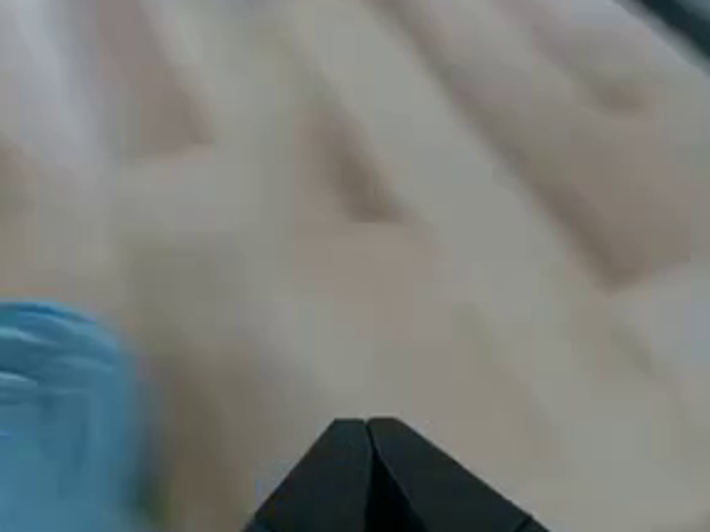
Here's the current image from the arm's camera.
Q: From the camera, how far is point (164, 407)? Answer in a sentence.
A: In camera coordinates, point (164, 407) has a depth of 22.2 centimeters.
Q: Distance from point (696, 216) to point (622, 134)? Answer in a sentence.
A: The segment joining point (622, 134) and point (696, 216) has a length of 4.5 centimeters.
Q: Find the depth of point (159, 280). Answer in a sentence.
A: Looking through the camera, point (159, 280) is about 25.5 centimeters away.
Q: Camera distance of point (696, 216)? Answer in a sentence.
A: Relative to the camera, point (696, 216) sits at a depth of 26.4 centimeters.
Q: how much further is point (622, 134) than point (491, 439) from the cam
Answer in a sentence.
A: Measured from the camera, point (622, 134) sits behind point (491, 439) by 8.1 centimeters.
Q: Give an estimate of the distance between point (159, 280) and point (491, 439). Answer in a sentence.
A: Taking depth into account, point (159, 280) and point (491, 439) are 11.5 centimeters apart.
